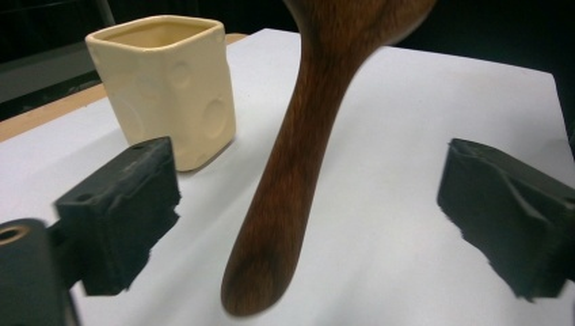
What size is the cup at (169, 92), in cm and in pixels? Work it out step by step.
True span ≈ 13.6 cm
Edge pixels: (150, 17), (190, 168)
Span in the image = √((190 - 150)² + (168 - 17)²) = 156 px
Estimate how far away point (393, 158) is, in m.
0.279
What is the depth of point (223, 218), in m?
0.224
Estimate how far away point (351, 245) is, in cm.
20.4
